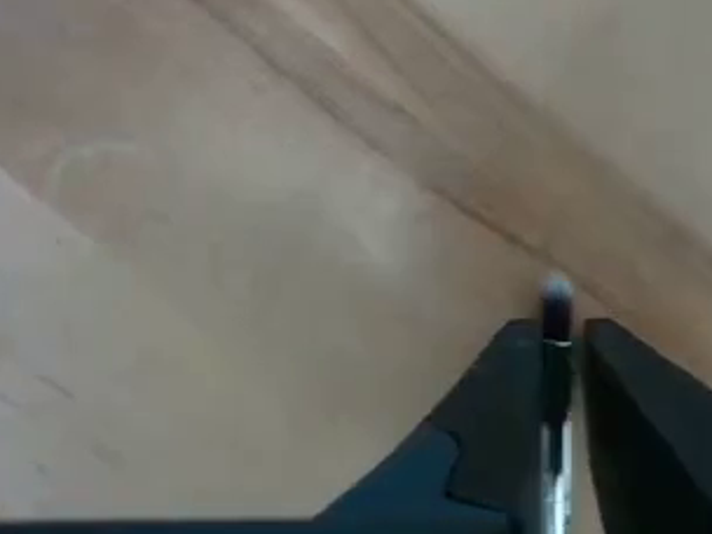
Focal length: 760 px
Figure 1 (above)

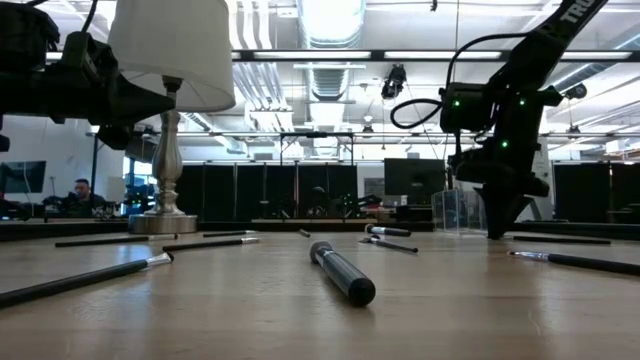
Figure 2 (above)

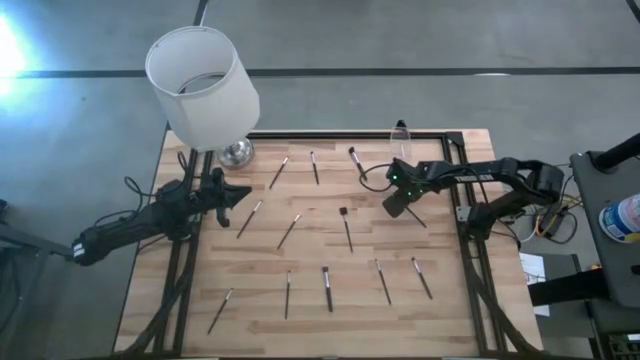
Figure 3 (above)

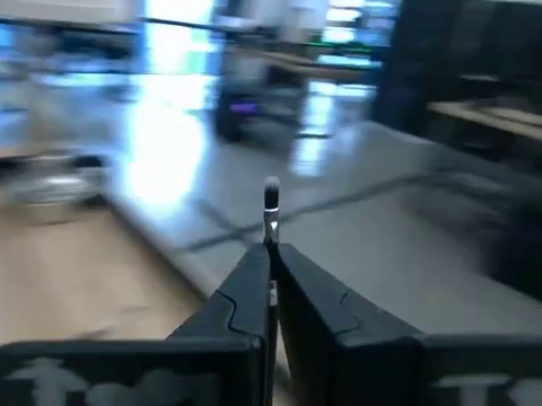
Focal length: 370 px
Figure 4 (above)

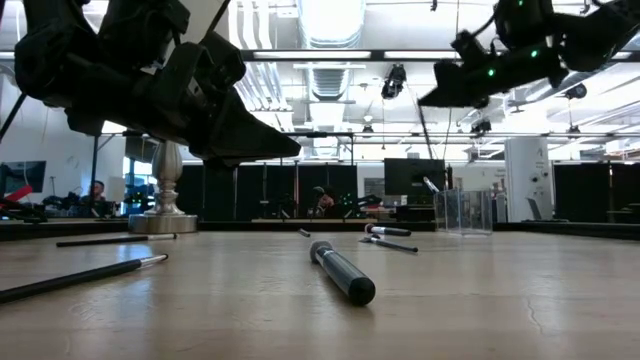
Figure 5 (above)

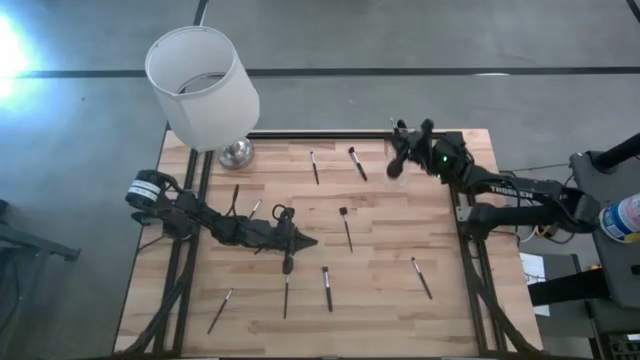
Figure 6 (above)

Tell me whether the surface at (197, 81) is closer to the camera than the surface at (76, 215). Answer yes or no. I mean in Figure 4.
No.

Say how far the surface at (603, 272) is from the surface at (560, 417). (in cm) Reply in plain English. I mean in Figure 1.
Straight-line distance, the surface at (603, 272) to the surface at (560, 417): 2.2 cm.

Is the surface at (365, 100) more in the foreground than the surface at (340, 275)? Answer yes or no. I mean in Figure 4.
No.

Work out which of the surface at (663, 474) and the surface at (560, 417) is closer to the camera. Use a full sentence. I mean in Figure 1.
Between the surface at (663, 474) and the surface at (560, 417), the one closer to the camera is the surface at (663, 474).

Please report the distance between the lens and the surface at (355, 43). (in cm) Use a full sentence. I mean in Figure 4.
In camera coordinates, the surface at (355, 43) has a depth of 371.1 cm.

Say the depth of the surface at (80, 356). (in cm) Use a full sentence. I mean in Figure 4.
The z-distance from the camera to the surface at (80, 356) is 3.3 cm.

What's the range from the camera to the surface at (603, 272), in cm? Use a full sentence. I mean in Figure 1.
The camera is separated from the surface at (603, 272) by 10.4 cm.

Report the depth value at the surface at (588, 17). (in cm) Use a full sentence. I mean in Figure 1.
The estimated depth of the surface at (588, 17) from the camera is 9.8 cm.

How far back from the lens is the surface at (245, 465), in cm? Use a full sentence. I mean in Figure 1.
The surface at (245, 465) has a depth from the camera of 12.1 cm.

